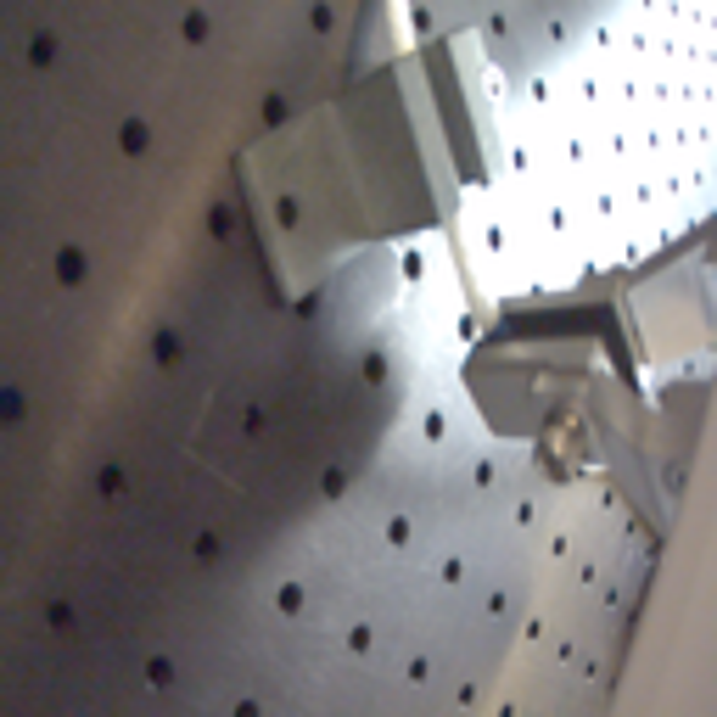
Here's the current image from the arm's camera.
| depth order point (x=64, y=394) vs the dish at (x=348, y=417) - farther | Not in the image. |
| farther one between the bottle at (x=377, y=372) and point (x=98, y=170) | No bottle in view. |
